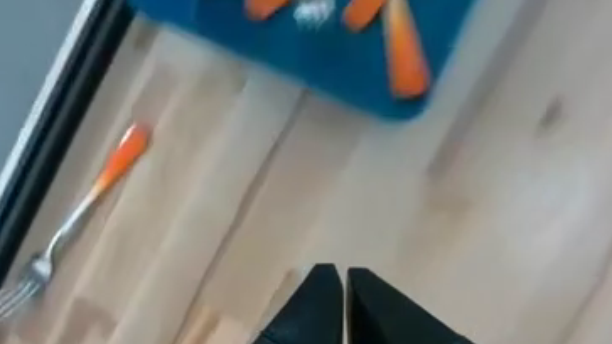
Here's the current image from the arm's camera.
Q: Determine whether the dark frame rail at (26, 206) is positioned at a distance of less than 280 mm from the camera. Format: JSON
A: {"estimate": false}
Q: distance from point (597, 155) to the dark frame rail at (26, 206)? In mm, please. Roughly is fine. Format: JSON
A: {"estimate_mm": 382}
Q: Please determine how far apart point (611, 262) and point (545, 235) are. In mm, please. Roughly is fine. Format: JSON
A: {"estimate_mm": 39}
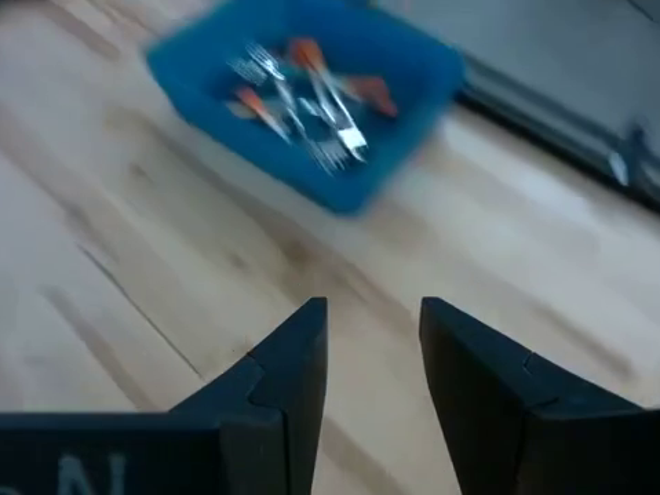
Q: Determine whether the blue bin at (427, 68) is positioned at a distance of less than 640 mm from the camera. Format: JSON
A: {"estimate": true}
Q: distance from the blue bin at (427, 68) to point (305, 112)? In mm, please. Roughly is fine. Format: JSON
A: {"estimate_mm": 129}
Q: Please determine how far apart point (59, 251) and point (347, 82) are. In mm, please. Roughly is fine. Format: JSON
A: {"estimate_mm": 321}
